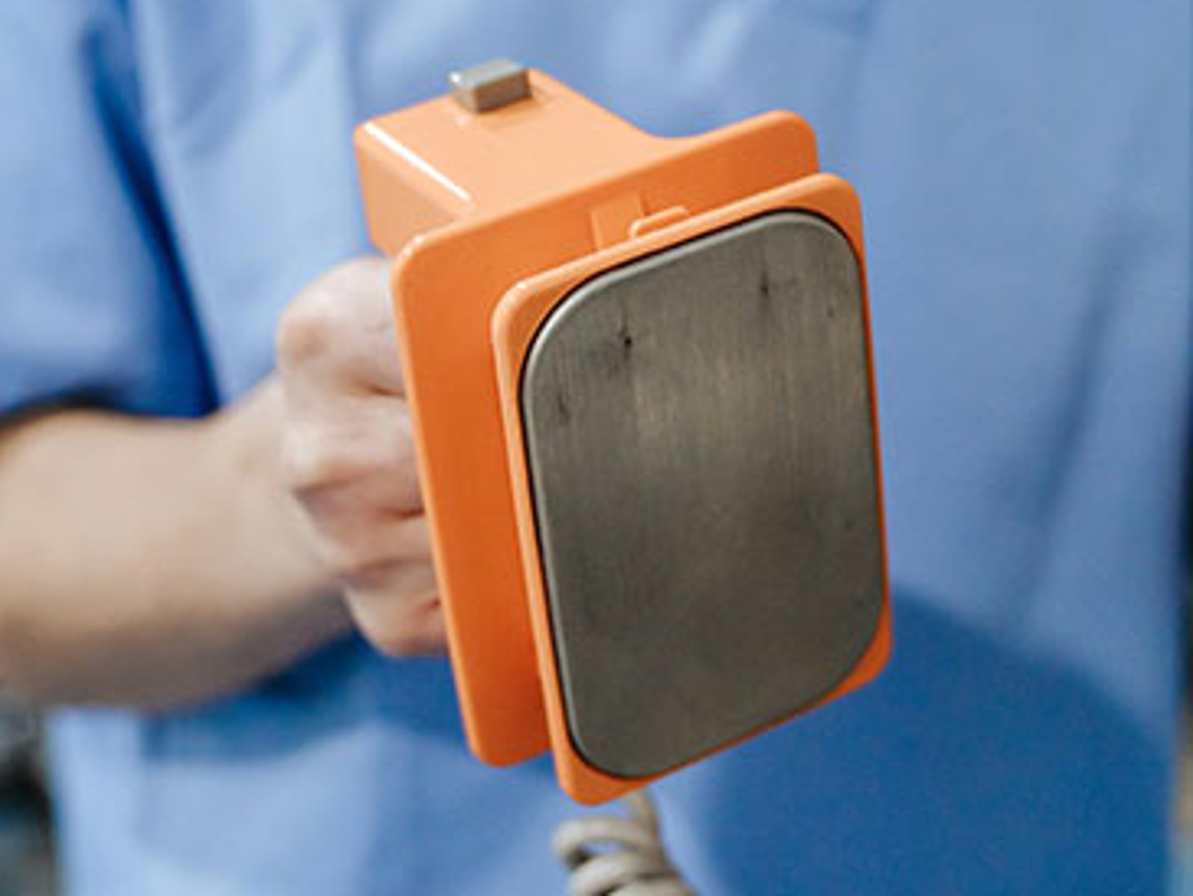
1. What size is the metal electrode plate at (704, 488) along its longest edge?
About 10.8 centimeters.
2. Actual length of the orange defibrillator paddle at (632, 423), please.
About 13.4 centimeters.
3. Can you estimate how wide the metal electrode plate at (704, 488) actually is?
About 6.8 centimeters.
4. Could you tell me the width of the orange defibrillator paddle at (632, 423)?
About 9.0 centimeters.
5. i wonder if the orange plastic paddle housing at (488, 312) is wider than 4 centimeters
Yes.
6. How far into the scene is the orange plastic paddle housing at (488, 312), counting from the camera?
About 61.4 centimeters.
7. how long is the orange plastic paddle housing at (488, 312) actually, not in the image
About 13.2 centimeters.
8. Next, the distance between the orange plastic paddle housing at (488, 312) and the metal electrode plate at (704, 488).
About 5.5 centimeters.
